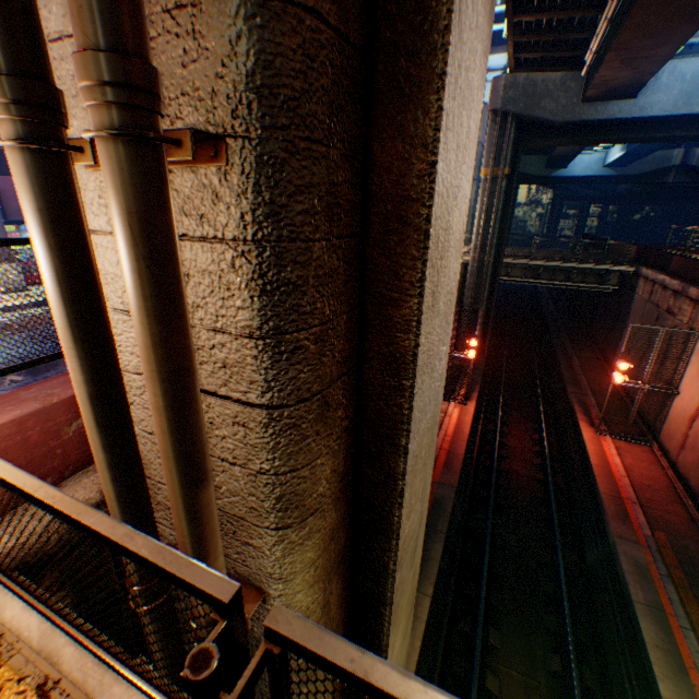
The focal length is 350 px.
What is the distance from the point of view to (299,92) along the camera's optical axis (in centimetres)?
134

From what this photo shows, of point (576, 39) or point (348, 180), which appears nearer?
point (348, 180)

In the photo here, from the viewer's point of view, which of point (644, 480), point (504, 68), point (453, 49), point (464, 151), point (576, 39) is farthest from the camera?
point (504, 68)

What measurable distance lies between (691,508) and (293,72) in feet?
52.7

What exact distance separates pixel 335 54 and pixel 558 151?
35909 mm

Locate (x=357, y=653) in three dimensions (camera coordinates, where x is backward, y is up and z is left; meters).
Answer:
(-1.03, -0.89, -0.02)

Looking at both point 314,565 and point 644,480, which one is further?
point 644,480

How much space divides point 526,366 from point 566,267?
284 inches

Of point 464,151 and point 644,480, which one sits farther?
point 644,480

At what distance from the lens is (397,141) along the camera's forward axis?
1815 millimetres

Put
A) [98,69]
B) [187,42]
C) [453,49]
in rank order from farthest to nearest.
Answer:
[453,49], [187,42], [98,69]

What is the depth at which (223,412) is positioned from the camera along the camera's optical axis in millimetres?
1859

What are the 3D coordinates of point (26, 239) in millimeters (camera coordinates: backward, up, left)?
(-3119, 980, 2880)

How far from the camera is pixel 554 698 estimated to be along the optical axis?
7.70 m

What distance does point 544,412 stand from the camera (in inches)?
749

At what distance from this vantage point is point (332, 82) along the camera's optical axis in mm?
1469

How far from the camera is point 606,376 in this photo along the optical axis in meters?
20.8

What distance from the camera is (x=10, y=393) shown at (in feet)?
9.93

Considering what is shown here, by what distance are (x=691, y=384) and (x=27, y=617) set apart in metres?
17.8

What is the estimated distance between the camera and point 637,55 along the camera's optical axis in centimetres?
1191

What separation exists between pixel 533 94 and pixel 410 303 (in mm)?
21494

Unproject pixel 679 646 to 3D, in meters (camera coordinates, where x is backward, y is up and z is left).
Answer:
(-7.62, -6.47, -7.20)

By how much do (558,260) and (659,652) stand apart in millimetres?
19701
